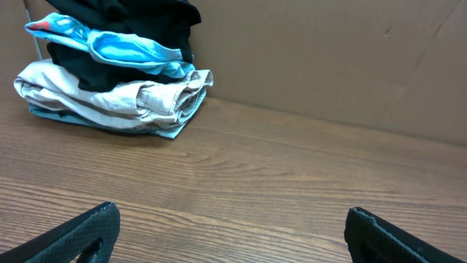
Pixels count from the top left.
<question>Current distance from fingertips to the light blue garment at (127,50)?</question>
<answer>Roughly 330 millimeters</answer>
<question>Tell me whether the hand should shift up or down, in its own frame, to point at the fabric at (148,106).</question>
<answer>Down</answer>
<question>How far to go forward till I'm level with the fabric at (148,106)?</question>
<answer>Roughly 271 millimeters</answer>
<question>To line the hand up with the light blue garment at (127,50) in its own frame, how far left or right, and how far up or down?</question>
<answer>Left 156 millimeters, then up 27 millimeters</answer>
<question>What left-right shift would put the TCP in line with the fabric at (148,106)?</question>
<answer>Left 131 millimeters</answer>
